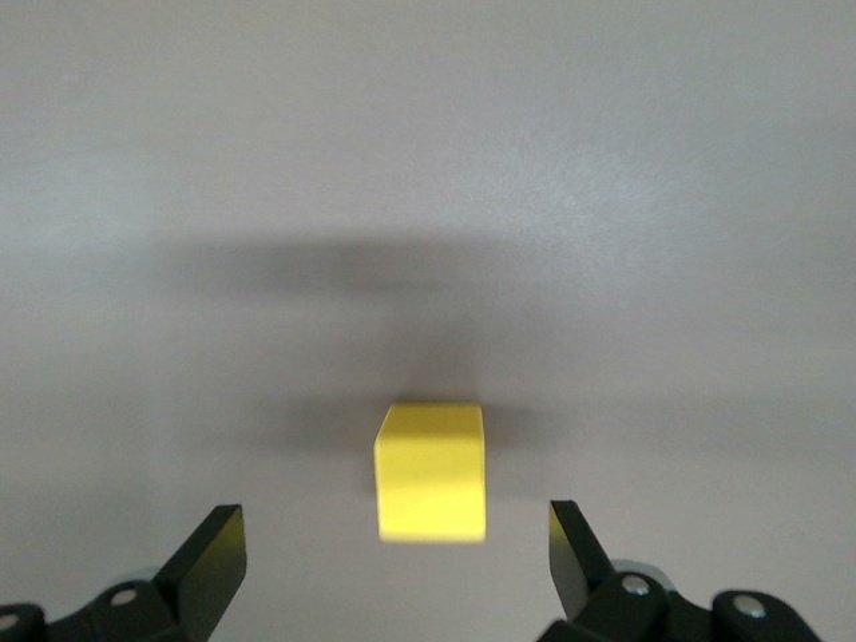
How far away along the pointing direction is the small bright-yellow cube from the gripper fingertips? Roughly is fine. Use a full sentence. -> The small bright-yellow cube lies ahead of the gripper tips, along the gripper axis, by 7 centimeters.
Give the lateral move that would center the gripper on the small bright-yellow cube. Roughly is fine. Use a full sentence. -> Centering the tool tip on the small bright-yellow cube calls for a sideways translation of 1 centimeter to the right.
